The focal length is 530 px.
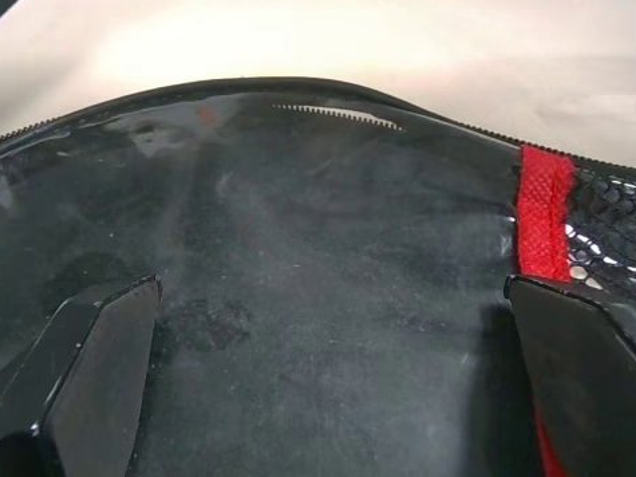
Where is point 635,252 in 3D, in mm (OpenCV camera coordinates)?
(65, 3, 111)

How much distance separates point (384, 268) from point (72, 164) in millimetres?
82

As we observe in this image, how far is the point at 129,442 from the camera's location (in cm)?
7.9

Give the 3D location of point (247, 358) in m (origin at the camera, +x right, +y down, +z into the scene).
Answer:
(-0.014, 0.023, 0.100)

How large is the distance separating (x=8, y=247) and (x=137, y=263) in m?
0.031

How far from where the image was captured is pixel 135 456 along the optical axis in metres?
0.088

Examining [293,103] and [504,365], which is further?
[293,103]

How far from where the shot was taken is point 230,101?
0.141 metres

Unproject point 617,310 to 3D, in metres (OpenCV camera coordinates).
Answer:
(0.042, 0.010, 0.076)

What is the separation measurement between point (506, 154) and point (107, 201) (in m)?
0.095

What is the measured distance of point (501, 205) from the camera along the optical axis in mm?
120

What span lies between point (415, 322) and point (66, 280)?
74 millimetres

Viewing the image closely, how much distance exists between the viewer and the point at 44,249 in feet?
0.380

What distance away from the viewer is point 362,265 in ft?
0.374

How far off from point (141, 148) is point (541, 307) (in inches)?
3.95

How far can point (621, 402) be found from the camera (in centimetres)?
6.9

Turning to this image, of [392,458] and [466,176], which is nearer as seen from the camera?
[392,458]

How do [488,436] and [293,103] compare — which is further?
[293,103]

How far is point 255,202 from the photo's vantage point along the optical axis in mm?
124

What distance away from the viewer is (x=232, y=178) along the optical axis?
0.128 meters

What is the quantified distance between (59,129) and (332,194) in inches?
2.90
